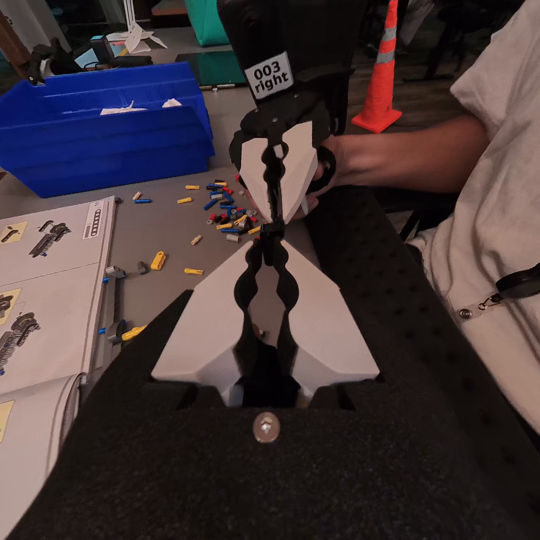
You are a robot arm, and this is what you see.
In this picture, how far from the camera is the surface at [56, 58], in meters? About 0.526 m.
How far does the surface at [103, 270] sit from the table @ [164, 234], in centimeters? About 8.2 cm.
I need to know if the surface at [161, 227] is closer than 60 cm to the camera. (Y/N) Y.
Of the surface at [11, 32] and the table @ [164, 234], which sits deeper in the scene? The surface at [11, 32].
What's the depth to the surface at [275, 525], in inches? About 1.5 in.
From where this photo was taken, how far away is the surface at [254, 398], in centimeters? About 19.3 cm.
